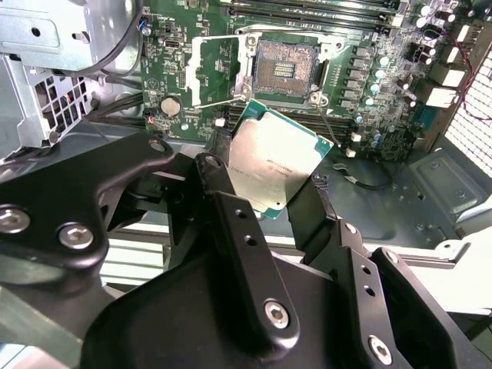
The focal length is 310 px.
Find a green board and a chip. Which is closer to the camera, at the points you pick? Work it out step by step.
Green board: pixel (384, 92), depth: about 31.1 cm
Chip: pixel (280, 153), depth: about 14.3 cm
Comparison: 14.3 < 31.1
Answer: chip
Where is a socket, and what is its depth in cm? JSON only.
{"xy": [286, 63], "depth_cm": 29.5}
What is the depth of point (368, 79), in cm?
30.4
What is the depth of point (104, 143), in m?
0.33
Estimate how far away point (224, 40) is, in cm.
28.7
